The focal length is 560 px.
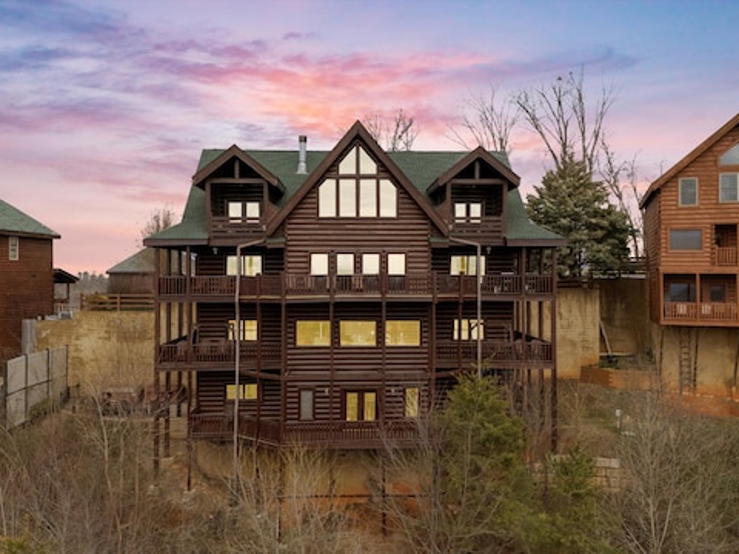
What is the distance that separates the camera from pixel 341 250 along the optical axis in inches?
993

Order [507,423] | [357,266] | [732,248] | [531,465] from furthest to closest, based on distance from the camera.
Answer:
[732,248]
[357,266]
[531,465]
[507,423]

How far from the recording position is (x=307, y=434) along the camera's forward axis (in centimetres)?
2345

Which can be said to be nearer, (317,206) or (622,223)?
(317,206)

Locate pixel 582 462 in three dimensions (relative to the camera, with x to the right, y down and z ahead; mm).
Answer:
(6650, 5787, 17629)

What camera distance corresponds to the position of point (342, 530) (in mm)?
21732

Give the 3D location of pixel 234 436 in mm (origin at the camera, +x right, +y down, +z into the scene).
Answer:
(-5485, 6483, 22954)

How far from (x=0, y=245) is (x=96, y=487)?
1933 centimetres

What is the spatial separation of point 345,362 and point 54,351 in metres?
18.6

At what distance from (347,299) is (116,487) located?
37.5 ft

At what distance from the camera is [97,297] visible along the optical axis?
1408 inches

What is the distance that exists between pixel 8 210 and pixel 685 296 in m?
42.0

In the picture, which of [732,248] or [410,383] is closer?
[410,383]

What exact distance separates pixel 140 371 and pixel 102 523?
571 inches

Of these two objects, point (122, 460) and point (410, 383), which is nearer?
point (122, 460)

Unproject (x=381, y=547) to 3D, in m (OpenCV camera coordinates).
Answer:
(0.44, 10.32, 21.56)

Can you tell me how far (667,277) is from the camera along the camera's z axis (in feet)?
107

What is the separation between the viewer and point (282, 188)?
87.9 ft

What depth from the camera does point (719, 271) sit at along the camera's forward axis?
30539mm

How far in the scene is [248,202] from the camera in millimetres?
26562

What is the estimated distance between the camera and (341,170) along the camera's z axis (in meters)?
25.2

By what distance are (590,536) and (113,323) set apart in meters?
28.2

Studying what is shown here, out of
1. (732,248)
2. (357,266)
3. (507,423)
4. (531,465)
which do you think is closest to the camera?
(507,423)
